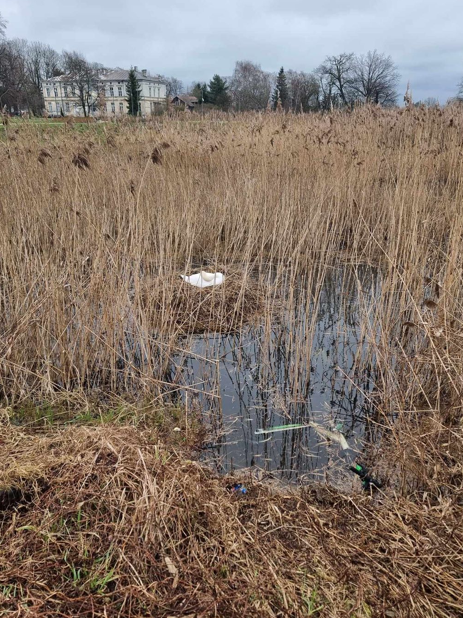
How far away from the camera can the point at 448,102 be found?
8.08 metres

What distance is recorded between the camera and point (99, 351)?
286cm

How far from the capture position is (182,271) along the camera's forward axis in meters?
4.52

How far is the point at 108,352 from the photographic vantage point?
2.81m

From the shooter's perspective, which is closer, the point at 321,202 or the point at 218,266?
the point at 321,202

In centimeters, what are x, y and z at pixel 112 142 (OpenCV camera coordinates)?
(-161, -224, 605)

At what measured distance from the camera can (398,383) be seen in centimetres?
233

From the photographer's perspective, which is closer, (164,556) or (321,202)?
(164,556)

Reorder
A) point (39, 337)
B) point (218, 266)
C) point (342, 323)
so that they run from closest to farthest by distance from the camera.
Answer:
point (39, 337) < point (342, 323) < point (218, 266)

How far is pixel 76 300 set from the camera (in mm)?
2730

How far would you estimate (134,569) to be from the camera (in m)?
1.39

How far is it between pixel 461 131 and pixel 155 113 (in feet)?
17.0

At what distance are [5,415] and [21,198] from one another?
2.57m

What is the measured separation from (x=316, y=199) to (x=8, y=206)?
9.83 ft

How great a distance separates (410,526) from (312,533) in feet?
1.17

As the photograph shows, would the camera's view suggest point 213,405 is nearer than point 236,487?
No

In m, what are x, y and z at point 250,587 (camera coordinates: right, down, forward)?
(0.06, 0.83, 1.36)

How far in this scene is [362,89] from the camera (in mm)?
34205

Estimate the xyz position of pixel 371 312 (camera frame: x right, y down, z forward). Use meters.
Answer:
(0.95, 0.03, 3.05)

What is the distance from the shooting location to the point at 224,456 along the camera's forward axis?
88.9 inches

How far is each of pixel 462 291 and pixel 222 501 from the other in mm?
1934

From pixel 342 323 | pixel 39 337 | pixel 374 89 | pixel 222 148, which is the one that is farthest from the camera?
pixel 374 89

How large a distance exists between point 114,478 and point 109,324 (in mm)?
1161
